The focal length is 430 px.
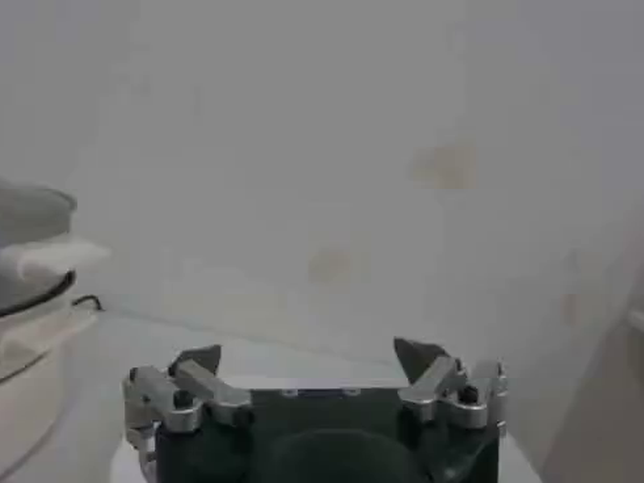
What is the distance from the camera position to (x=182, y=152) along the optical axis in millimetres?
638

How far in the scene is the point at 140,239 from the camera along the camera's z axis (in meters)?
0.666

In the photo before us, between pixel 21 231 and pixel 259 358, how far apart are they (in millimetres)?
393

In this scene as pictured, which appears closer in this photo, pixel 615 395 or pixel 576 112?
pixel 576 112

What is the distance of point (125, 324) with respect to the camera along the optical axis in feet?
2.135

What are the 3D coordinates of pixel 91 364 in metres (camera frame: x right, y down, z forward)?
(-0.297, 0.158, 0.525)

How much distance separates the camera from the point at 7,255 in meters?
0.284

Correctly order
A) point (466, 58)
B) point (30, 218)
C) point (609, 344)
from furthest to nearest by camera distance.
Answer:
point (609, 344) > point (466, 58) > point (30, 218)

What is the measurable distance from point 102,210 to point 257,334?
1.043 feet

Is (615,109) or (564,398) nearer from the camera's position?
(615,109)

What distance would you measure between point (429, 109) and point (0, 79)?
656 mm

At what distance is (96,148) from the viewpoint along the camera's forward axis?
0.643m

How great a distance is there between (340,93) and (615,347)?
22.08 inches

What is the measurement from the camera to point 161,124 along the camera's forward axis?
2.071 ft

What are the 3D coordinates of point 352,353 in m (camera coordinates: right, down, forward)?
(0.047, 0.179, 0.688)

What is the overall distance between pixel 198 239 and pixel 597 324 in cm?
62.1

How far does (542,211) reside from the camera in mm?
637

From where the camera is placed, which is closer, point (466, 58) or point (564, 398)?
point (466, 58)

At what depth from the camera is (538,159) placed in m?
0.622

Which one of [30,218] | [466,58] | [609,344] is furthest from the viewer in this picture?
[609,344]

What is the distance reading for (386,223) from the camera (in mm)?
647

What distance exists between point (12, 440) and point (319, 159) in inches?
19.14

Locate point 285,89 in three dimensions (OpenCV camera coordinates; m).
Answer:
(-0.054, -0.217, 0.615)
